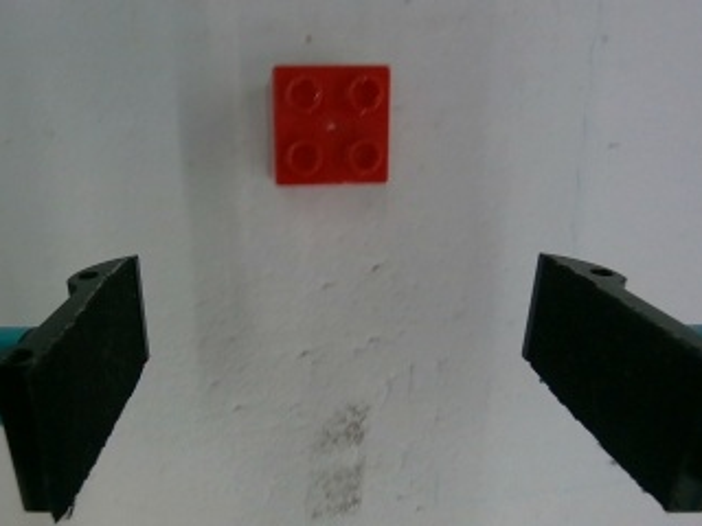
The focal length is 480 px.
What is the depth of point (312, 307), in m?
0.18
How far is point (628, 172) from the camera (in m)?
0.18
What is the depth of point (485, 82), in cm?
17.0
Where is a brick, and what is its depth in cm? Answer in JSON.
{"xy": [330, 123], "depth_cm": 13.1}
